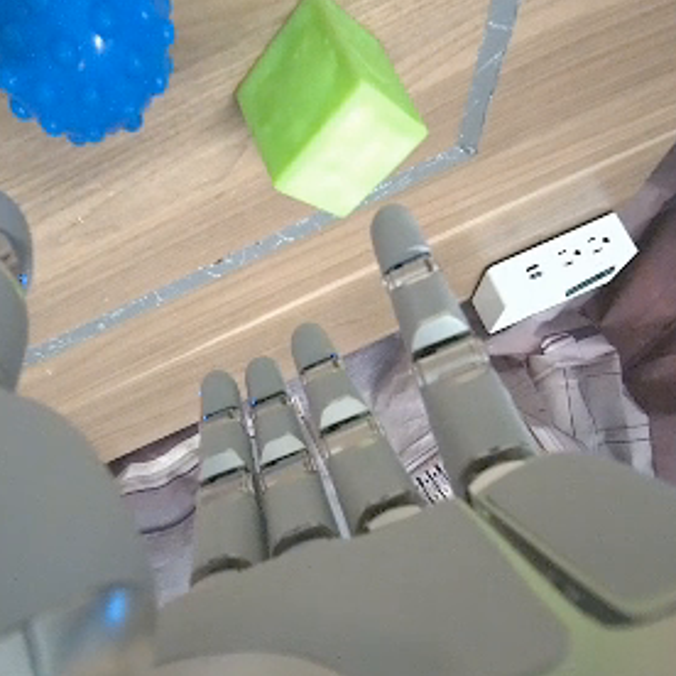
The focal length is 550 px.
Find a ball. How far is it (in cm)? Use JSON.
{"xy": [67, 55], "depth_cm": 15.4}
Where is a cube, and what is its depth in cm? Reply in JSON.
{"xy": [334, 106], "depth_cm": 21.5}
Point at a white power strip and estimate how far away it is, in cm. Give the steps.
Position in the image: (554, 265)
Opposite edges: (539, 244), (565, 302)
Apparent size = √((565 − 539)² + (302 − 244)²) = 64 px
Actual size ≈ 6.7 cm
Distance from the camera = focal length × actual size / apparent size = 550 × 6.7 / 64 = 57.6 cm
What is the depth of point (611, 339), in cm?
60.6
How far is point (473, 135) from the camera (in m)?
0.35
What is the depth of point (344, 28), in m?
0.22
